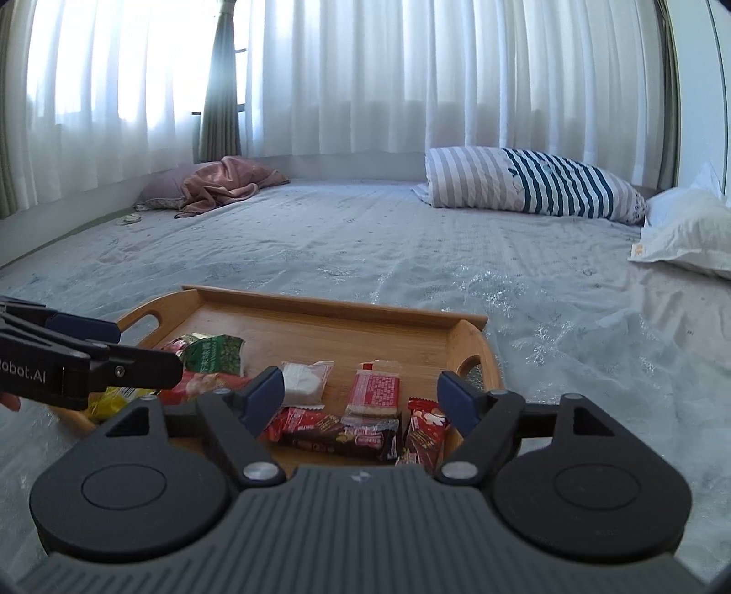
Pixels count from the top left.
Q1. is the spot at pixel (334,282) more distant from the lens than the spot at pixel (94,154)
Reply YES or NO.
A1. NO

Q2. Let me know the depth of the spot at pixel (308,109).
A2. 149.4 centimetres

Q3. Give me the depth of the spot at pixel (362,274).
A3. 49.3 centimetres

Q4. Need depth of the spot at pixel (559,136) from the camera.
A4. 125.3 centimetres

Q5. What is the distance between the spot at pixel (308,109) and the spot at pixel (129,278), measured point to point?
A5. 134.8 centimetres

Q6. the depth at the spot at pixel (183,26)?
A6. 110.5 centimetres

